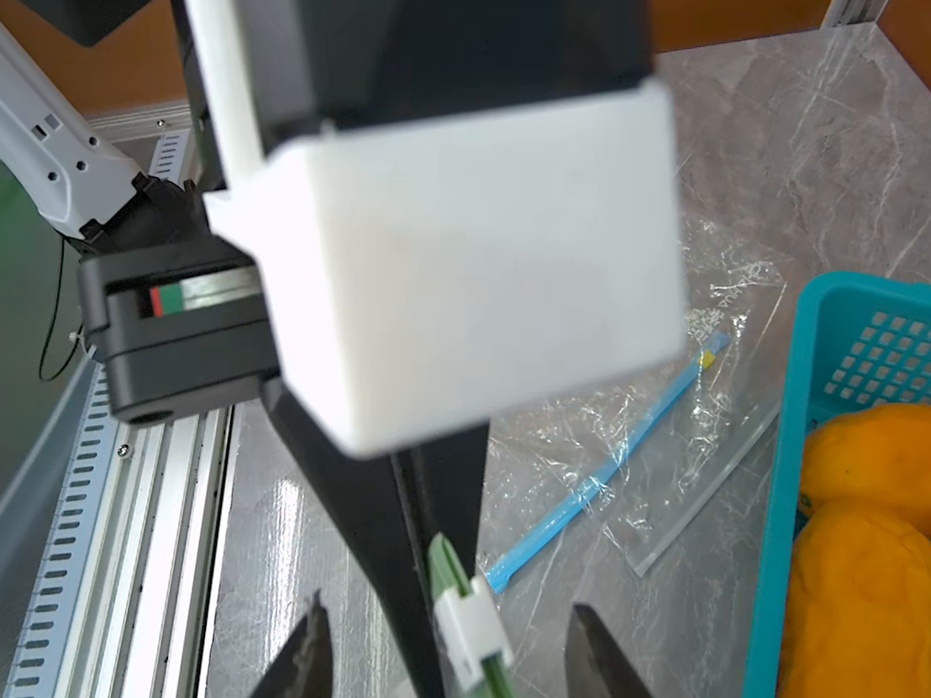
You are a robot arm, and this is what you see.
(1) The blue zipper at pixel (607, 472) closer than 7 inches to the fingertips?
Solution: no
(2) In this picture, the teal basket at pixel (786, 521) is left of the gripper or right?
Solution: right
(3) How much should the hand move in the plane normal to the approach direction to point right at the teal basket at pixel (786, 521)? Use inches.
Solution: right 6.8 inches; down 5.2 inches
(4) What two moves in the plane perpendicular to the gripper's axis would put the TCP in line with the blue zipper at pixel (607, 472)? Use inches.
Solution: right 4.5 inches; down 7.8 inches
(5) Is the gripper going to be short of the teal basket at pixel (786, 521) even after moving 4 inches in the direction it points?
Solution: yes
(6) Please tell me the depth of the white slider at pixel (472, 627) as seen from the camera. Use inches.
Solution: 3.8 inches
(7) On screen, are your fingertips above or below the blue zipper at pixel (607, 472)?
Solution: below
